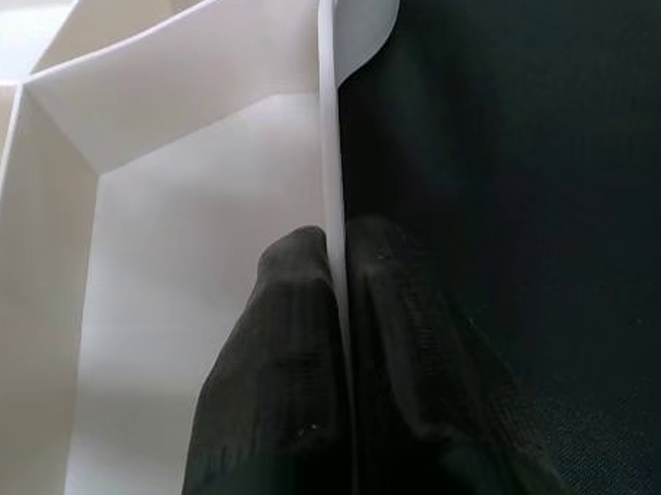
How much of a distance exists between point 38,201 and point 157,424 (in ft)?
0.17

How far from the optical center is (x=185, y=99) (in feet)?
0.43

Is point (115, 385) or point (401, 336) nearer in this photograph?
point (401, 336)

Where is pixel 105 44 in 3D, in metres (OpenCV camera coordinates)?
(-0.051, -0.046, 0.128)

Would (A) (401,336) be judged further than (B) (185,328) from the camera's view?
No

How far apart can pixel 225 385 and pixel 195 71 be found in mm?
83

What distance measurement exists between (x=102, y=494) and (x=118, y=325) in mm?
34

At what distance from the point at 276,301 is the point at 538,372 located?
0.217 feet

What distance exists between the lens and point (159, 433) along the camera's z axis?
119mm

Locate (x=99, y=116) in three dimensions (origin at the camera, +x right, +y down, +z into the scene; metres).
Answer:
(-0.051, -0.029, 0.125)

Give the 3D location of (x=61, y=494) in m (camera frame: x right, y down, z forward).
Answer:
(-0.052, 0.048, 0.114)

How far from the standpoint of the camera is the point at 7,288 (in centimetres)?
10.2

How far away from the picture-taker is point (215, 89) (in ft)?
0.44

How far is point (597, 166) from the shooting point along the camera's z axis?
0.13 m

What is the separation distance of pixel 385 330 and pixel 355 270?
1.3cm

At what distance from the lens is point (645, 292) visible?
11.8 centimetres

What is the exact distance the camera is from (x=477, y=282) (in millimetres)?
121

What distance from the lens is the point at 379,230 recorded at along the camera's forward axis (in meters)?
0.09

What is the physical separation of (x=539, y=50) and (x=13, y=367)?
131 mm

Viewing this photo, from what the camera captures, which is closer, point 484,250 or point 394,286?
point 394,286

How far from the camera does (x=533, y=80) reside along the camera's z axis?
0.14 meters
